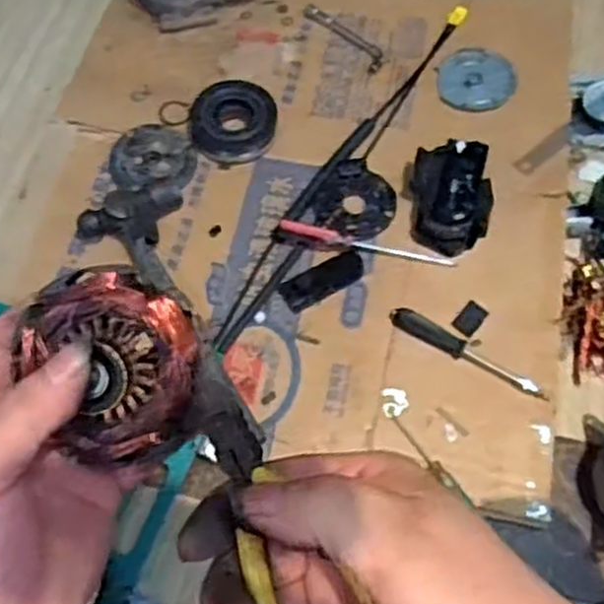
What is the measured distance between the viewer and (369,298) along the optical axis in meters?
0.864

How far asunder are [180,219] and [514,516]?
1.575 ft

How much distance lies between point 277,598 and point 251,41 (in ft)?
3.039

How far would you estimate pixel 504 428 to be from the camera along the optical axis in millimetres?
802

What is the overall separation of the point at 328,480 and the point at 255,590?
0.053m

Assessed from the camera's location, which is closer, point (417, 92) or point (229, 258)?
point (229, 258)

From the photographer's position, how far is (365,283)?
2.864 ft

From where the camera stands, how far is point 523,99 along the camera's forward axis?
994 millimetres

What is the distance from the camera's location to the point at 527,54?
1.024 meters

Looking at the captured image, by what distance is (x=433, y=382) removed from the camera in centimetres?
82.0

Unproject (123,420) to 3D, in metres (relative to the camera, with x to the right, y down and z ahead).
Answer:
(-0.069, 0.046, 0.303)

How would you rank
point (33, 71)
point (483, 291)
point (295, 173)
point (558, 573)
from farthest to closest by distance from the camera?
point (33, 71) > point (295, 173) > point (483, 291) > point (558, 573)

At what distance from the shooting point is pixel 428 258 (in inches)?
34.96

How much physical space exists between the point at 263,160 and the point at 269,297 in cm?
19.9

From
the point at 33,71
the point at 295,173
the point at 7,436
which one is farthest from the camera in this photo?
the point at 33,71

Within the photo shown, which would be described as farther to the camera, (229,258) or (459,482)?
(229,258)

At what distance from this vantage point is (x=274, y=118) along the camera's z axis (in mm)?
968

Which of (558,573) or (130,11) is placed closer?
(558,573)

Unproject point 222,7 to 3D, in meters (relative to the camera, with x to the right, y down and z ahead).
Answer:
(-0.114, -0.424, 1.096)

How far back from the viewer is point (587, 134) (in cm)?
99.7

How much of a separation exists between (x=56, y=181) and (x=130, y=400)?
2.345ft

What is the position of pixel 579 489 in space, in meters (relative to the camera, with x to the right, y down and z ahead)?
(0.275, 0.184, 0.802)

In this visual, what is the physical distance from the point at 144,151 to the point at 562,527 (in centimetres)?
62.0
